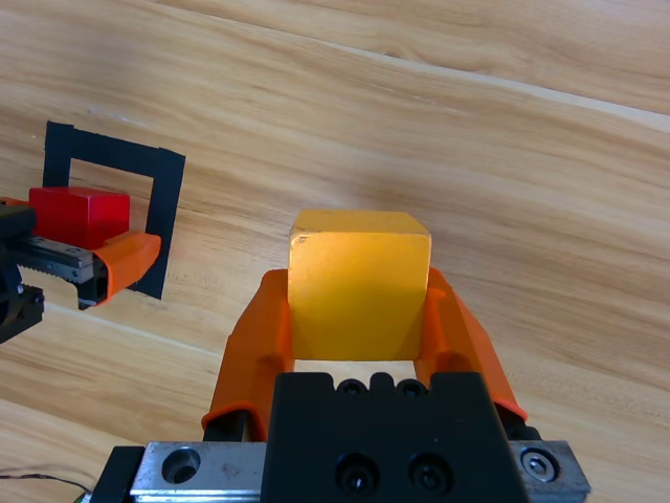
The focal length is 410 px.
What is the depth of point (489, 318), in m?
0.263
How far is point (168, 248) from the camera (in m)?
0.283
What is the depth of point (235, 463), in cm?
7.5
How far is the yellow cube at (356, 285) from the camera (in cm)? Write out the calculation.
Physical size ~ 4.1 cm
Edges: (288, 283), (425, 288)
Size in pixels = sqrt((425 - 288)**2 + (288 - 283)**2) = 137 px
Depth = focal length * physical size / size in pixels = 410 * 4.1 / 137 = 12.3 cm
